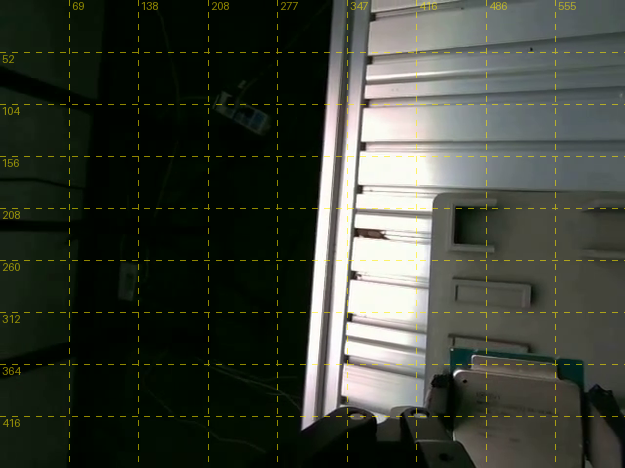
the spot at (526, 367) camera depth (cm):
16.0
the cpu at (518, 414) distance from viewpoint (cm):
15.1
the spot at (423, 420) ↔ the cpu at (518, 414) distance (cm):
5.6
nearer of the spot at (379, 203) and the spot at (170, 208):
spot at (379, 203)
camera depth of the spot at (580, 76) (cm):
24.8
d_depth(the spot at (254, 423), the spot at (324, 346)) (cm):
94.1
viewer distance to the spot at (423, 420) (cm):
12.2
